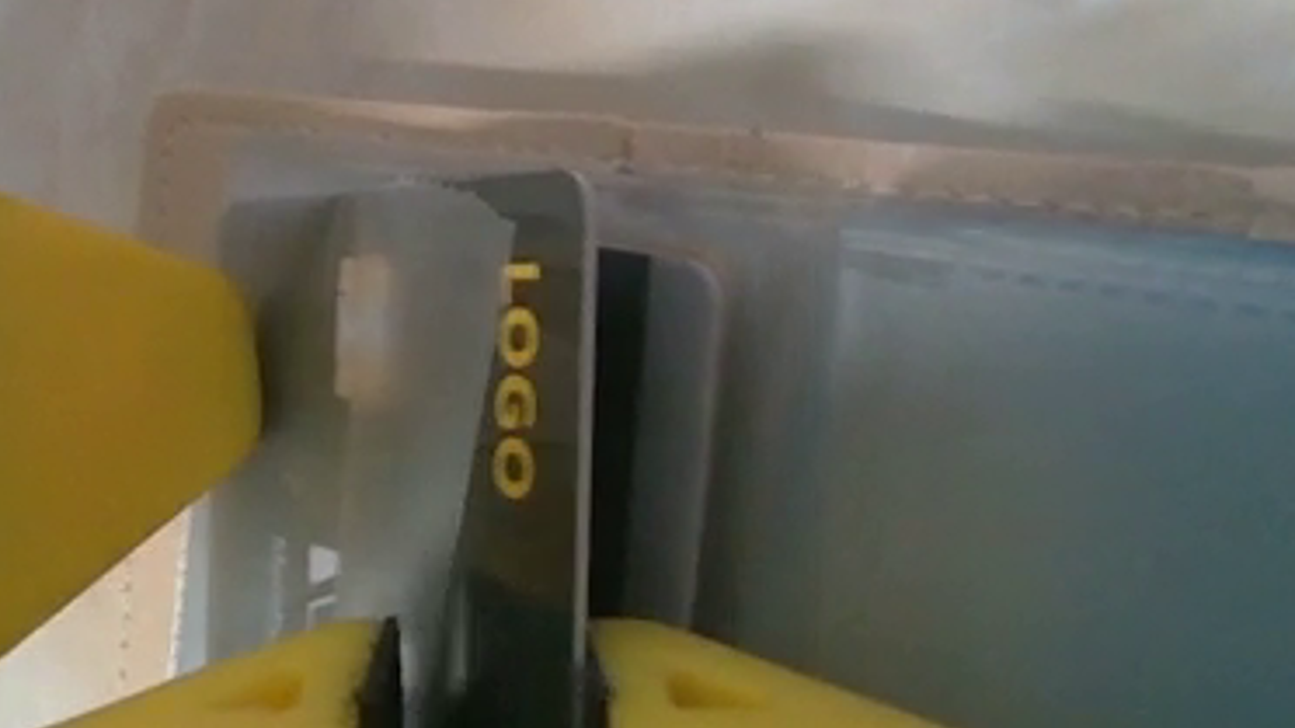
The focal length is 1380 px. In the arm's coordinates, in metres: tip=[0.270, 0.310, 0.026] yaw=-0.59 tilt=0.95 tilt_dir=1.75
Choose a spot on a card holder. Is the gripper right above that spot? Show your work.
Card holder: pixel (412, 127)
Where the gripper would land: (490, 689)
Offset right in the image ~ -0.025 m
Offset up in the image ~ 0.045 m
Image right, in the arm's axes = (cos(yaw), sin(yaw)) = (cos(-0.59), sin(-0.59)) = (0.831, -0.556)
Image up, in the arm's axes = (-sin(yaw), cos(yaw)) = (0.556, 0.831)
Move = offset right * image right + offset up * image up = -0.025 * (0.831, -0.556) + 0.045 * (0.556, 0.831) = (0.004, 0.051) m
New position = tip + move = (0.270, 0.310) + (0.004, 0.051) = (0.274, 0.361) m
Length of the move = sqrt(0.004**2 + 0.051**2) = 0.051 m
Lined up (within 0.02 m)? 0.051 >= 0.02, so no
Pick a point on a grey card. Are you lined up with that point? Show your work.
Grey card: pixel (537, 329)
Where the gripper would land: (490, 689)
Offset right in the image ~ 0.009 m
Offset up in the image ~ 0.024 m
Image right, in the arm's axes = (cos(yaw), sin(yaw)) = (cos(-0.59), sin(-0.59)) = (0.831, -0.556)
Image up, in the arm's axes = (-sin(yaw), cos(yaw)) = (0.556, 0.831)
Move = offset right * image right + offset up * image up = 0.009 * (0.831, -0.556) + 0.024 * (0.556, 0.831) = (0.021, 0.015) m
New position = tip + move = (0.270, 0.310) + (0.021, 0.015) = (0.291, 0.325) m
Length of the move = sqrt(0.021**2 + 0.015**2) = 0.026 m
Lined up (within 0.02 m)? 0.026 >= 0.02, so no
